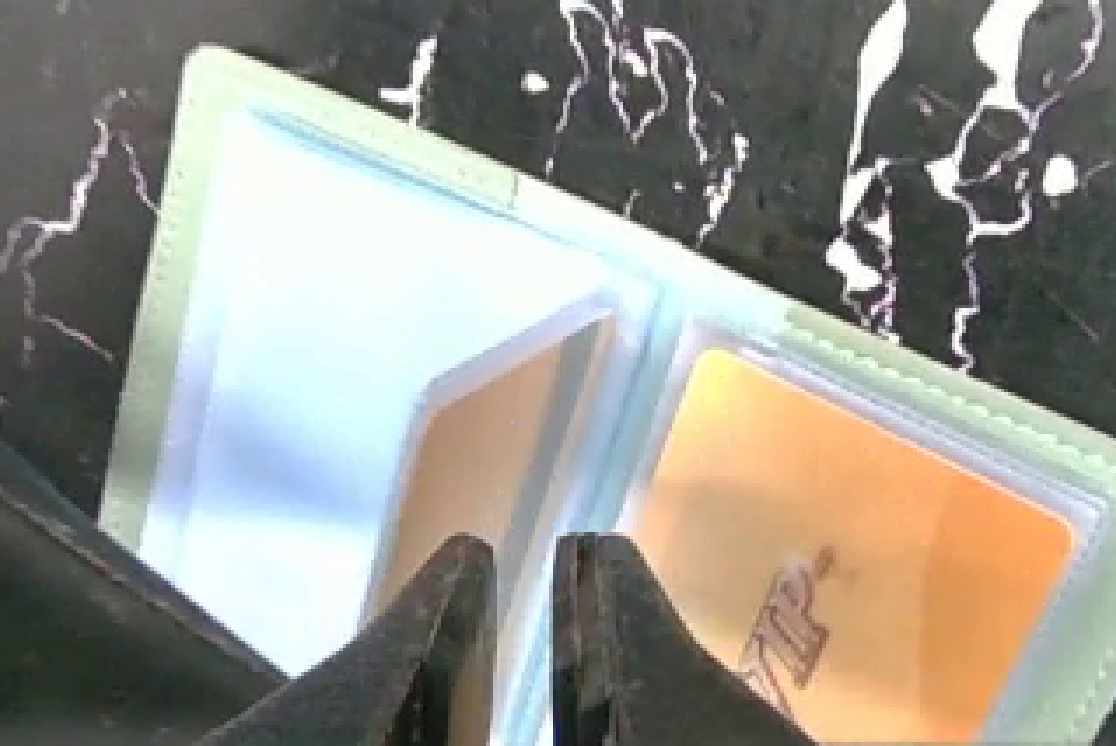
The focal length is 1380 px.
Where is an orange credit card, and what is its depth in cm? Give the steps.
Location: (869, 583)
Opposite edges: (648, 481), (1014, 664)
Size in the image = sqrt((1014 - 648)**2 + (664 - 481)**2) = 409 px
True size ~ 5.6 cm
Distance = focal length * true size / size in the image = 1380 * 5.6 / 409 = 18.9 cm
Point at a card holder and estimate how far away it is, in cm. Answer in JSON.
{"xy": [397, 348], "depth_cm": 21.0}
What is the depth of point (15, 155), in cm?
23.7
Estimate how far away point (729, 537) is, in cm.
19.6
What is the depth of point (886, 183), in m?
0.177
